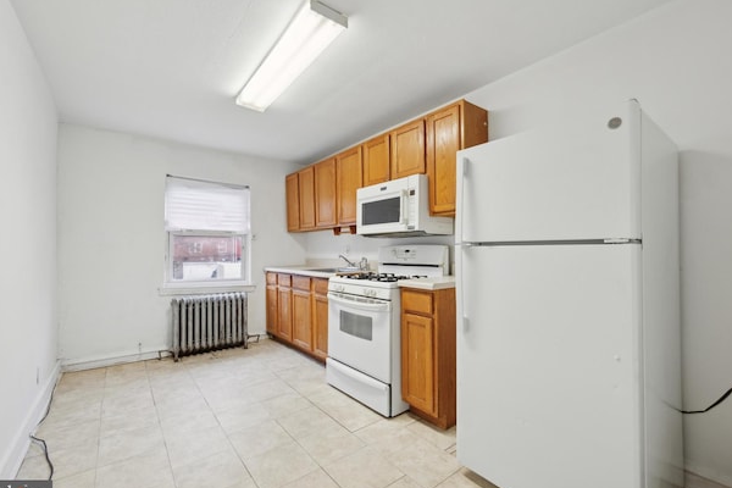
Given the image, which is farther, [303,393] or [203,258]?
[203,258]

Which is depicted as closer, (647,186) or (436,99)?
(647,186)

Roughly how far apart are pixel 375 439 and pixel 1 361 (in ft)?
6.60

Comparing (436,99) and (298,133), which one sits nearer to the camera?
(436,99)

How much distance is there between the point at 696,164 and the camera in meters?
1.72

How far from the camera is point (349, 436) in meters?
2.07

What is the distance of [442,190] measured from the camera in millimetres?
2570

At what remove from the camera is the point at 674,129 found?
5.88 ft

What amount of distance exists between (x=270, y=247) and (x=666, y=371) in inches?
160

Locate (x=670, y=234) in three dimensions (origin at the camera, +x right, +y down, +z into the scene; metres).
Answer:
(1.39, -0.04, 1.56)

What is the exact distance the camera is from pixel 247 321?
406 cm

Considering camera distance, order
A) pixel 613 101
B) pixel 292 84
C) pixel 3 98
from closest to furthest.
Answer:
pixel 3 98 < pixel 613 101 < pixel 292 84

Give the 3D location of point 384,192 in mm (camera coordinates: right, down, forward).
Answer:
(159, -451, 2901)

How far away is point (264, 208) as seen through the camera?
4.50 metres

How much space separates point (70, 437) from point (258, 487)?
1.39m

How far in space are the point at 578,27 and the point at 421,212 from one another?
1.46 meters

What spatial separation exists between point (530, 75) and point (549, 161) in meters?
1.33

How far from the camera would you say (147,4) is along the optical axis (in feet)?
5.66

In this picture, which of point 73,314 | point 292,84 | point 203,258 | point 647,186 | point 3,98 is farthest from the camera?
point 203,258

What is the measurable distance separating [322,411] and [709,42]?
10.1ft

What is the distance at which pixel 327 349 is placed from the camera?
3077 mm

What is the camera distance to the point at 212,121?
324cm

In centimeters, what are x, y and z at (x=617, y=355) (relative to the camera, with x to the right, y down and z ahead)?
(91, 41, 122)
